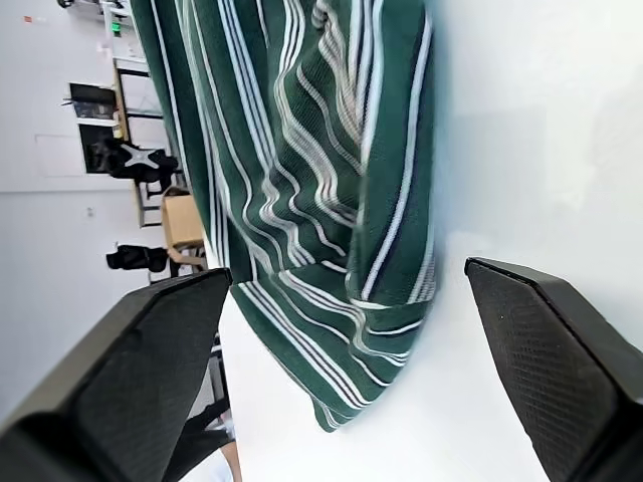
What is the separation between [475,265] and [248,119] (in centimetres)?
14.7

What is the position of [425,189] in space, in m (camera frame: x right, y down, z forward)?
(0.031, -0.023, 0.104)

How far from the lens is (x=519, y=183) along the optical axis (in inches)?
3.56

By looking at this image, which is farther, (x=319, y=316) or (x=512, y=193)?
(x=319, y=316)

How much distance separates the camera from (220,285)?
9.3cm

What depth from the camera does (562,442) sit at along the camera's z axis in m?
0.06

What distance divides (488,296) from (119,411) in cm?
8.9

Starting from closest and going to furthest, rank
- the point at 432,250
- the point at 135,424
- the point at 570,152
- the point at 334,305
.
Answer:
1. the point at 135,424
2. the point at 570,152
3. the point at 432,250
4. the point at 334,305

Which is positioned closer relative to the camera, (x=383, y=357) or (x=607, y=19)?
(x=607, y=19)

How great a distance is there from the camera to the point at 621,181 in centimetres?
7.3

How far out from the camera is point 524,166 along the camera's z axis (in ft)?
0.29

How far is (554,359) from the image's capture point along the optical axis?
6.1 cm

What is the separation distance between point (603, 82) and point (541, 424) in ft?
0.27

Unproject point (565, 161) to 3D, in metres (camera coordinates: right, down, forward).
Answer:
(0.062, -0.026, 0.081)

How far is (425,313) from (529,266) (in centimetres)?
4.1

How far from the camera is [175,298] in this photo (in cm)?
7.0

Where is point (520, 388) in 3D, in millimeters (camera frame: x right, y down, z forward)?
(45, 32, 74)

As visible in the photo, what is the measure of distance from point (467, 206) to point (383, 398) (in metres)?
0.10

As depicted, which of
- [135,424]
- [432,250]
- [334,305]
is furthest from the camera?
[334,305]

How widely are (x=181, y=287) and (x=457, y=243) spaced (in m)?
0.09

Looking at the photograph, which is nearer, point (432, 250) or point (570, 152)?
point (570, 152)

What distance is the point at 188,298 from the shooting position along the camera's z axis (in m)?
0.08

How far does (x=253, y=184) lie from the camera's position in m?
0.18
